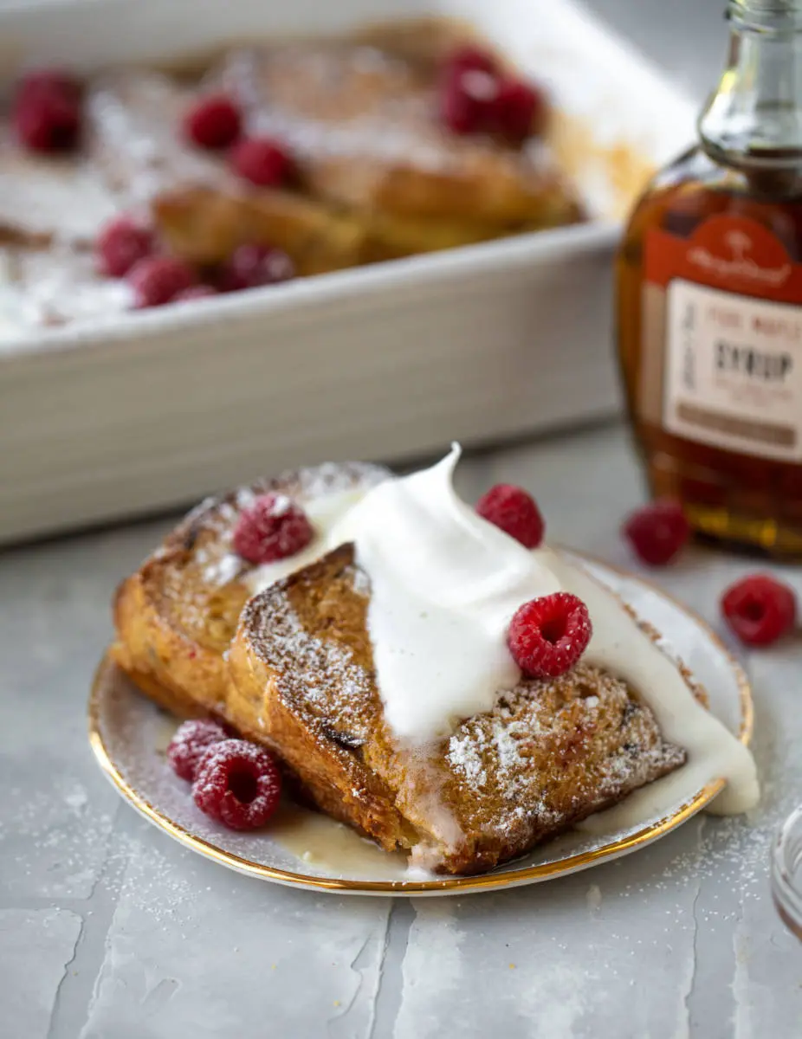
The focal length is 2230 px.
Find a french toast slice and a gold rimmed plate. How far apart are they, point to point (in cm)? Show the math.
French toast slice: at (458, 772), depth ≈ 54.1 cm
Gold rimmed plate: at (359, 858), depth ≈ 54.8 cm
Difference in the image plane ≈ 3.3 cm
Depth difference = 54.8 - 54.1 = 0.7 cm
Total distance = √(difference in the image plane² + depth difference²) = √(3.3² + 0.7²) = 3.4 cm
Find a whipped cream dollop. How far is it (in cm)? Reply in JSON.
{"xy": [474, 613], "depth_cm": 56.7}
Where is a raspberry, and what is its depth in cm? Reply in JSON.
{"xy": [237, 784], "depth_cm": 56.1}
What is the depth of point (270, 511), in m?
0.60
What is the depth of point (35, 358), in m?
0.66
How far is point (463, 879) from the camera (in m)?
0.53
